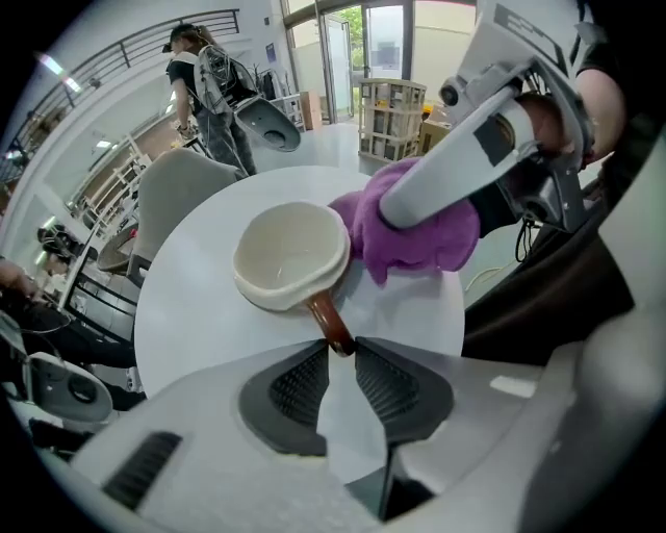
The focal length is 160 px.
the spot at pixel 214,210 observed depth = 26.0 centimetres
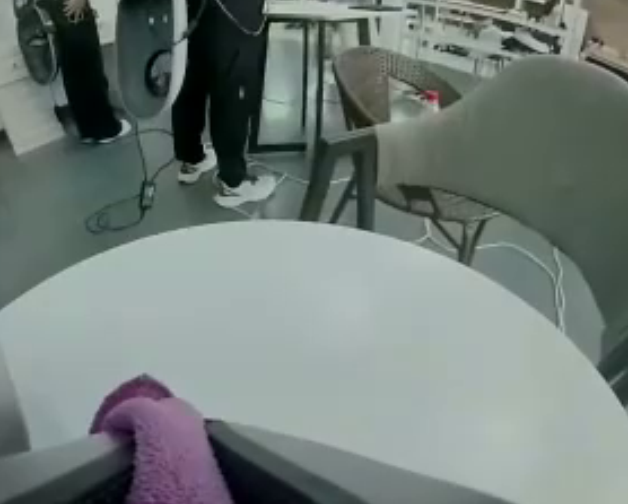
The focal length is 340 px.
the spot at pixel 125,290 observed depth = 22.8 centimetres
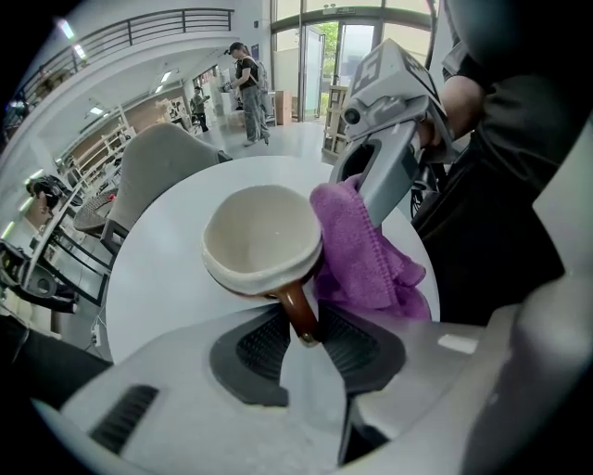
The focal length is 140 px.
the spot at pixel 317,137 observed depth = 232.7 centimetres
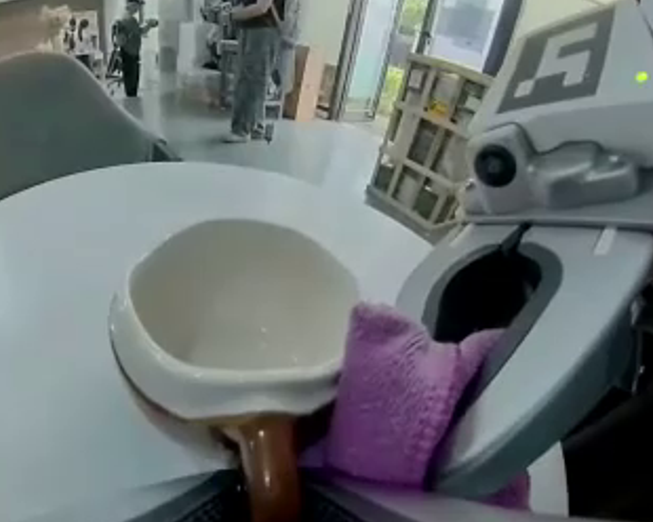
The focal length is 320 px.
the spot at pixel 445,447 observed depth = 7.5 centimetres
